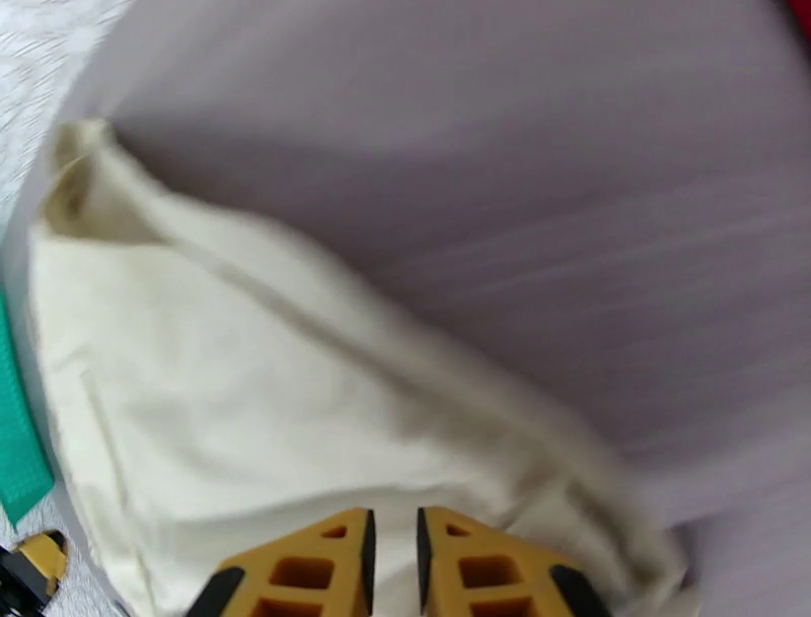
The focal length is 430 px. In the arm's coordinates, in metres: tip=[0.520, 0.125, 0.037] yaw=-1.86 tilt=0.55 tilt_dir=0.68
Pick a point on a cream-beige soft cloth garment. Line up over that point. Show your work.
Cream-beige soft cloth garment: at (240, 395)
Spot straight below the gripper: (443, 489)
Error right in the image: about -0.069 m
Error up in the image: about 0.015 m
Image right, in the arm's axes = (cos(yaw), sin(yaw)) = (cos(-1.86), sin(-1.86)) = (-0.285, -0.958)
Image up, in the arm's axes = (-sin(yaw), cos(yaw)) = (0.958, -0.285)
Move = error right * image right + error up * image up = -0.069 * (-0.285, -0.958) + 0.015 * (0.958, -0.285) = (0.034, 0.062) m
Target = tip + move = (0.520, 0.125) + (0.034, 0.062) = (0.554, 0.187) m
Distance to move = sqrt(0.034^2 + 0.062^2) = 0.071 m
Lined up before moving (within 0.02 m)? 0.071 >= 0.02, so no
